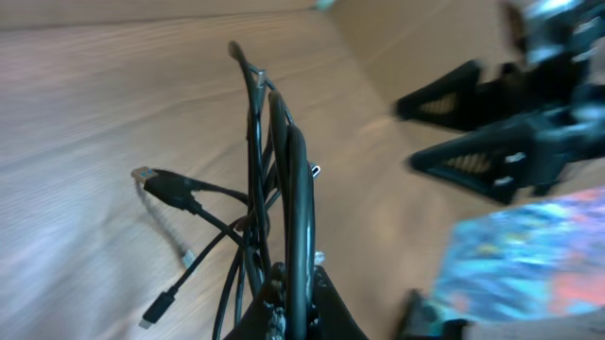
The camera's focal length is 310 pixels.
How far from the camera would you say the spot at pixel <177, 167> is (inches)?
around 18.0 inches
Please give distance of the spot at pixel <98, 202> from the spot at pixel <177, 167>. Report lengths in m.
around 0.113 metres
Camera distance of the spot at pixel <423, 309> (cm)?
around 67.2 centimetres
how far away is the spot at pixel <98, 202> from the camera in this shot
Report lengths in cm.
around 37.6 centimetres
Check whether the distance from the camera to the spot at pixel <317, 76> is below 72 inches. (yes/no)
yes
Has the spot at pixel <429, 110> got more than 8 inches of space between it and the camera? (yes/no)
yes
